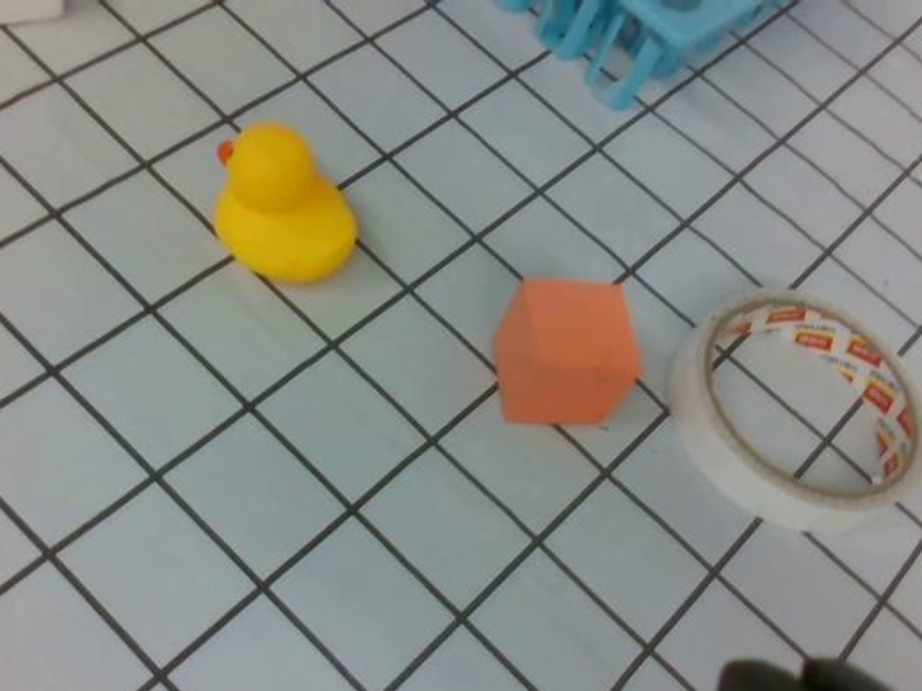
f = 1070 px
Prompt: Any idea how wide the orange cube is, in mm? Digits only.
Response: 53

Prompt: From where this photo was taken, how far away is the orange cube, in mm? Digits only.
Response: 353

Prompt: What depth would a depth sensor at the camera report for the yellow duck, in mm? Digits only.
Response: 365

